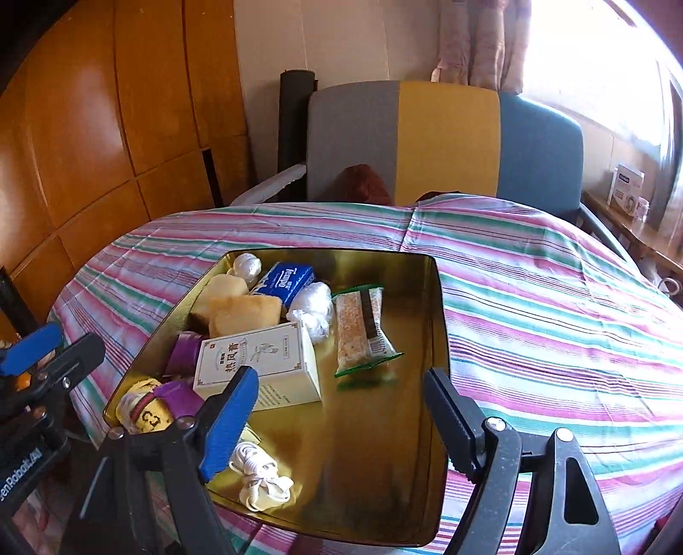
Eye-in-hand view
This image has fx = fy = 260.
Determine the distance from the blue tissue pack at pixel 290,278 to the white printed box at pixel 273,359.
~11.7 cm.
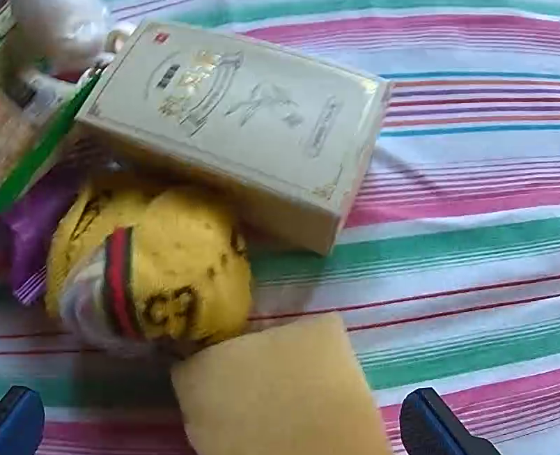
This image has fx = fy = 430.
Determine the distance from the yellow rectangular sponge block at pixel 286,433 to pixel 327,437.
~1.2 cm.
